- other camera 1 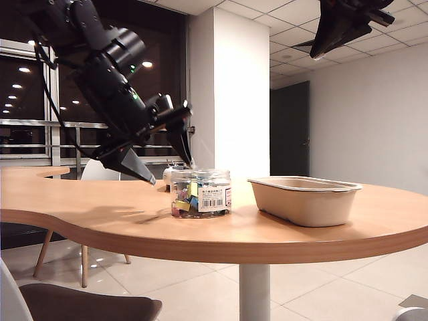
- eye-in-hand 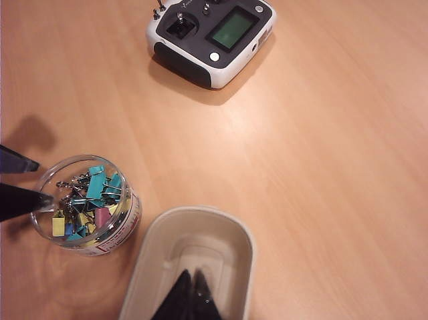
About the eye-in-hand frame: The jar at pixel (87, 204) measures 10.0 centimeters across.
